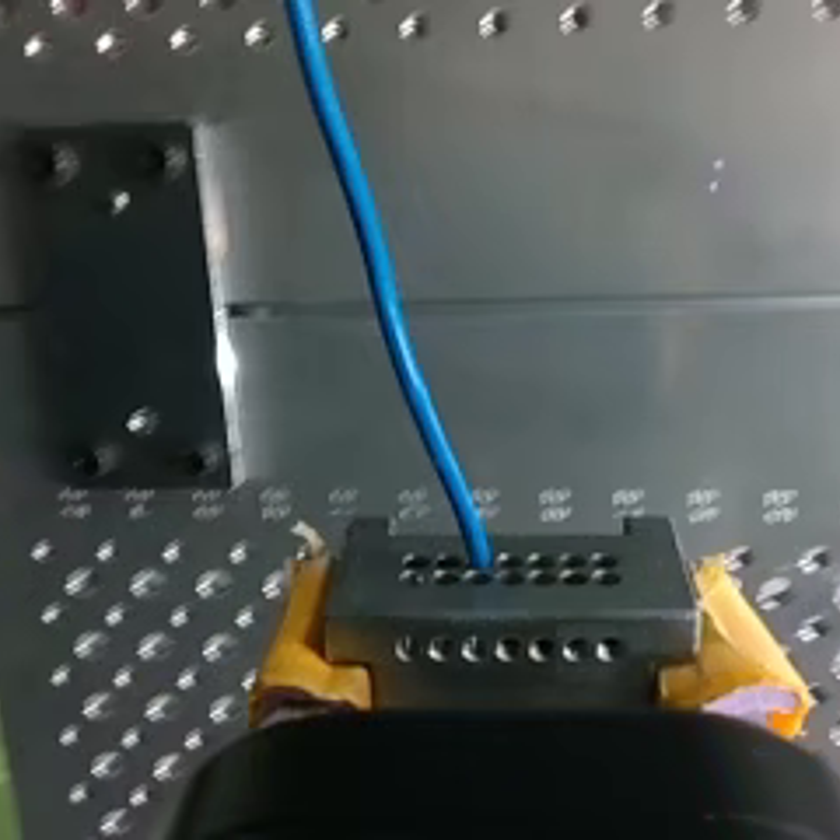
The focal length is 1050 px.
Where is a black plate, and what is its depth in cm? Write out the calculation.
Location: (127, 295)
Endpoints: (94, 123), (135, 485)
Size in pixels = √((135 - 94)² + (485 - 123)²) = 364 px
True size ≈ 9.7 cm
Depth = focal length · true size / size in pixels = 1050 · 9.7 / 364 = 28.0 cm
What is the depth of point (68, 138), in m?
0.28
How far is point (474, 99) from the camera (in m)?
0.27
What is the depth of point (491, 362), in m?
0.28
